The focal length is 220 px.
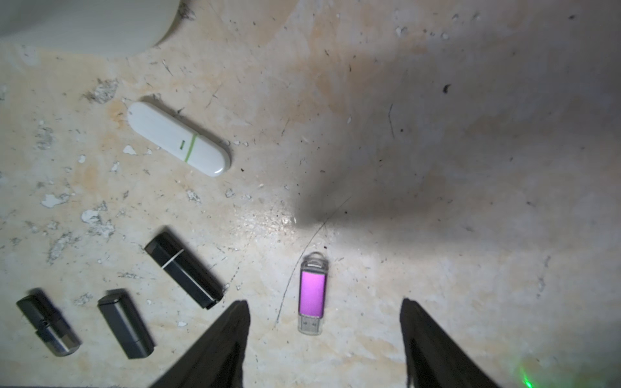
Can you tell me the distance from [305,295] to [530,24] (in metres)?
0.168

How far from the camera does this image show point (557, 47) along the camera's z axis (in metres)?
0.096

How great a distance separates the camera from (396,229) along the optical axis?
127 millimetres

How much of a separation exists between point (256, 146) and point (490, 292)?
0.527 ft

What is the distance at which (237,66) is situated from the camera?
111 millimetres

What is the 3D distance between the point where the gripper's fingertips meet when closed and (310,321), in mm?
63

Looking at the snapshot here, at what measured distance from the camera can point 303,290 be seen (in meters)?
0.136

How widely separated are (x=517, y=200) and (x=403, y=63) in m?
0.090

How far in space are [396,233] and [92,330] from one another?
25.0 centimetres

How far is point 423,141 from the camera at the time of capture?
0.367 feet

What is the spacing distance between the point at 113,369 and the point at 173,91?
232mm

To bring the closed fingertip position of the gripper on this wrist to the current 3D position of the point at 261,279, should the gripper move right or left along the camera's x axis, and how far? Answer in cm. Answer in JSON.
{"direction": "left", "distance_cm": 3.6}

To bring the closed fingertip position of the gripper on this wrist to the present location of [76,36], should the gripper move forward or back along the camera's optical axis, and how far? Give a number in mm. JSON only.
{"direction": "back", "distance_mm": 19}

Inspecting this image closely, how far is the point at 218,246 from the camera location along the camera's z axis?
5.62 inches

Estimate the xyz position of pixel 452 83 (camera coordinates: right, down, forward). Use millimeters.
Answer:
(66, -48, 103)

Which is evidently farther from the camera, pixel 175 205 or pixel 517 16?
pixel 175 205

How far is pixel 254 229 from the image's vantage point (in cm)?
13.6

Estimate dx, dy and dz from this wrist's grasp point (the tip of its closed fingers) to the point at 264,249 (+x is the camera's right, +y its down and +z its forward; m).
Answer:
(-0.032, -0.016, 0.044)

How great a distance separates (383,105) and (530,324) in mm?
156

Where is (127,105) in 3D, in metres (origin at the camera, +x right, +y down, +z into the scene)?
(-0.106, -0.045, 0.123)

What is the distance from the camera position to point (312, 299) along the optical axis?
0.137 meters

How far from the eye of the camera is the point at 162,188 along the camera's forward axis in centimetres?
13.5

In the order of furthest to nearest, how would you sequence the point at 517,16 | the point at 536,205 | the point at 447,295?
the point at 447,295 → the point at 536,205 → the point at 517,16

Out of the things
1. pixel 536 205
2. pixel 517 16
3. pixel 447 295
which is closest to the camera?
pixel 517 16

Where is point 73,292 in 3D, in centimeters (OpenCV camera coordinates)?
(-18.7, 7.3, 16.8)

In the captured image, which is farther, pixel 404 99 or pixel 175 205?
pixel 175 205

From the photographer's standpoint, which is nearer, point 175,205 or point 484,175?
point 484,175
